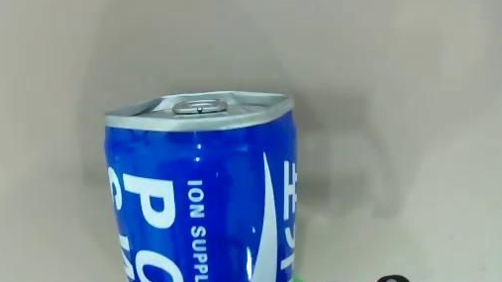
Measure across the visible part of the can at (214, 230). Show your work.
Actual size ~ 4.4 cm
Endpoints: (119, 233), (293, 229)
Size in pixels = sqrt((293 - 119)**2 + (233 - 229)**2) = 174 px
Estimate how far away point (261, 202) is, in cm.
7.9
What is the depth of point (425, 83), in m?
0.13
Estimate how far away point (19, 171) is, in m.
0.17
